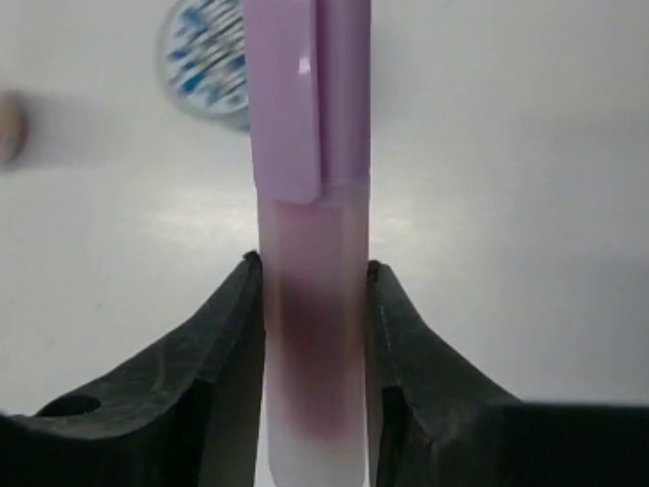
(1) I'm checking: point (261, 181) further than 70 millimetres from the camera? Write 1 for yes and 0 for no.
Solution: 1
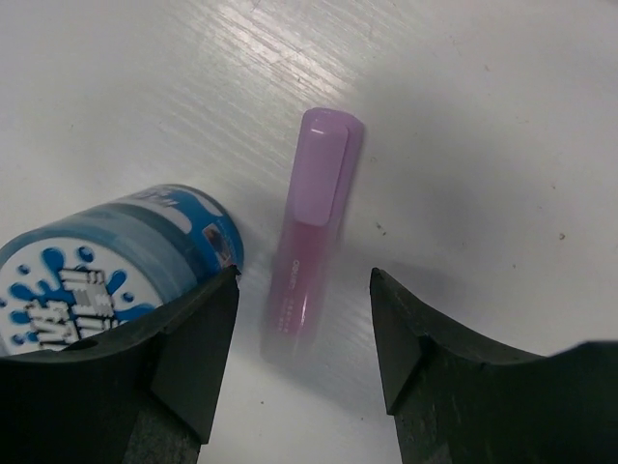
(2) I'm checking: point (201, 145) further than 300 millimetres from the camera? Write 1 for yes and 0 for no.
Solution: 0
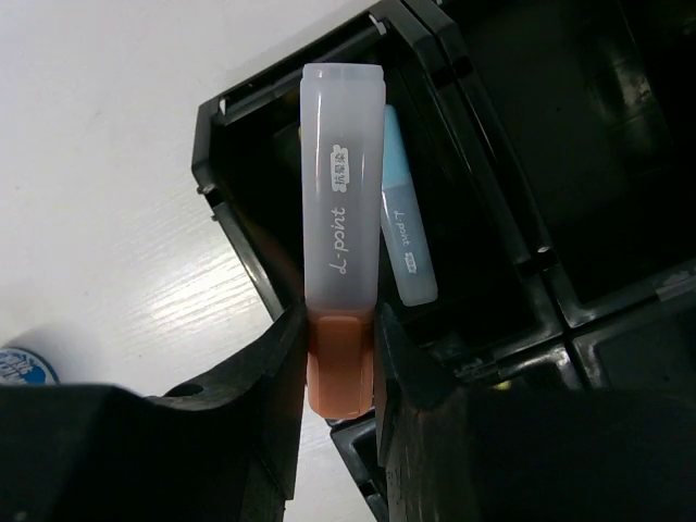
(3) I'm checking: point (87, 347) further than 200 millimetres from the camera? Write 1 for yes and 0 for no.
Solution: 1
